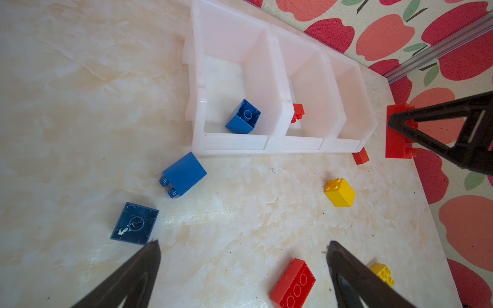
Operator: Suppose the robot picks up the blue lego seen at [244, 118], then the blue plastic brick seen at [134, 226]. Which way does its hand move between the picks, right or left?
Options: right | left
Robot: left
Operator: Splitting the image with a vertical line between the blue plastic brick seen at [134, 226] and the blue lego seen at [244, 118], is the blue lego seen at [244, 118] in the left or right part?
Options: right | left
Robot: right
